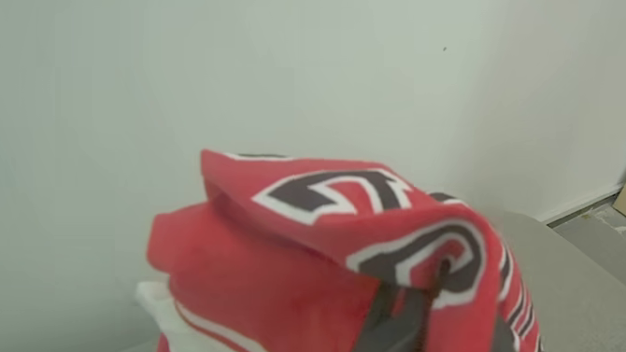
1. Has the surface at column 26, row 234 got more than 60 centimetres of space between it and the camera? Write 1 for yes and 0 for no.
0
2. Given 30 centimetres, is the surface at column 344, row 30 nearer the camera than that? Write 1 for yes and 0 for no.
0
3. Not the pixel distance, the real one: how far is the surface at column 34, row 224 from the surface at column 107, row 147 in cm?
10.0
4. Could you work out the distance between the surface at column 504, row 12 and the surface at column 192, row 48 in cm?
45.0
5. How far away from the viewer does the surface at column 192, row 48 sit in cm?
48.4
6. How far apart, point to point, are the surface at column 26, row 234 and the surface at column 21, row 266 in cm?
3.7
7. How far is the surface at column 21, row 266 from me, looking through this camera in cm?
49.6
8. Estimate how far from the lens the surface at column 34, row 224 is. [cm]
48.3
